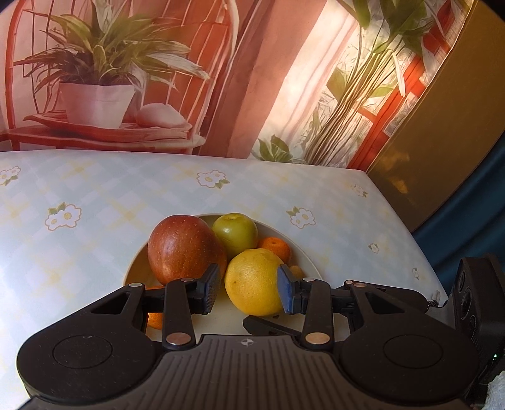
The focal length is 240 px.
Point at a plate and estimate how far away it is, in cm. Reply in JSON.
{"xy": [225, 318], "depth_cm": 19.7}
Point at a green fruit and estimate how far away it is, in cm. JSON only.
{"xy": [235, 229], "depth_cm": 21.5}
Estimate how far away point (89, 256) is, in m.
0.19
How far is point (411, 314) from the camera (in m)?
0.06
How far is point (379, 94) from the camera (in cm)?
44.0
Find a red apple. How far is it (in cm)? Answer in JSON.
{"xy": [183, 245], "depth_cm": 17.0}
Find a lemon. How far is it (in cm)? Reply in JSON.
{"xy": [251, 272], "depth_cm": 17.8}
